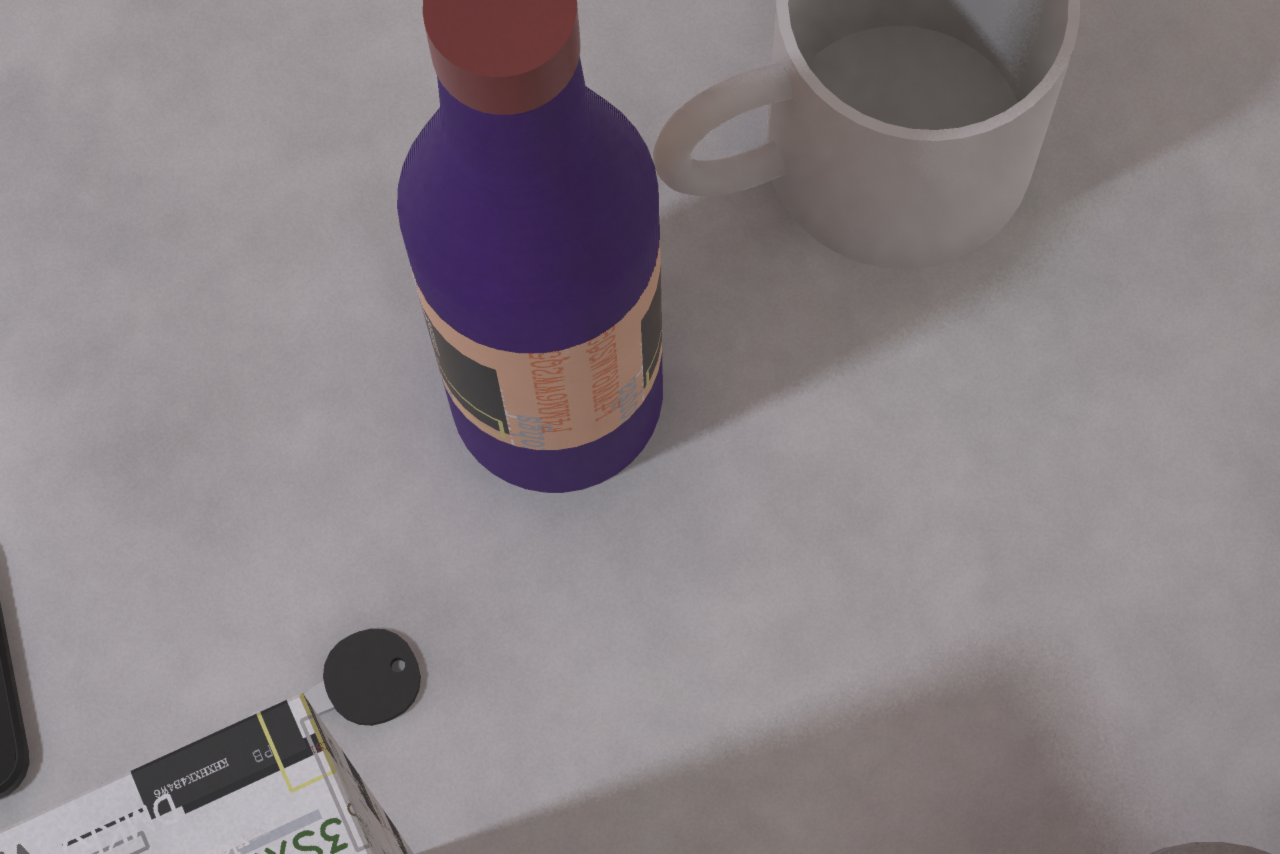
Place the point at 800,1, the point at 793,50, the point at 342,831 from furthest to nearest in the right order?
the point at 800,1, the point at 793,50, the point at 342,831

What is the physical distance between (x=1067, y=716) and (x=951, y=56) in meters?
0.195

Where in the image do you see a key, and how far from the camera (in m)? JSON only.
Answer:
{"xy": [367, 678], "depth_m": 0.679}

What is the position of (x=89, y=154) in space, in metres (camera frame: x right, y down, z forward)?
(-0.160, -0.079, 0.731)

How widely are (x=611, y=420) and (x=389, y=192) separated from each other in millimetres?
119

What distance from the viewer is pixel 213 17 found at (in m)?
0.744

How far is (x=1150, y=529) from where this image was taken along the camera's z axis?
27.22 inches

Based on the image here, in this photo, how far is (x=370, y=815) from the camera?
0.520m

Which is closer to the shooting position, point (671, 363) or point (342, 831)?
point (342, 831)

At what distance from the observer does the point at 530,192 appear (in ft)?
1.750

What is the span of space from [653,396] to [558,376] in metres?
0.074

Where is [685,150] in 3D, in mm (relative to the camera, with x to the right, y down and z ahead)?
(12, -73, 662)

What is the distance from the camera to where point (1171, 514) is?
69.3cm

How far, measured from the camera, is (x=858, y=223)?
69.2cm

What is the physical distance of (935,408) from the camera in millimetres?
703

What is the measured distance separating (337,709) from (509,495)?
2.98 inches

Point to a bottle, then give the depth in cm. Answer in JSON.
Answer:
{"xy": [534, 248], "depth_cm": 54.7}

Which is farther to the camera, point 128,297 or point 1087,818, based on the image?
point 128,297

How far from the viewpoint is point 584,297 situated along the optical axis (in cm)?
56.5
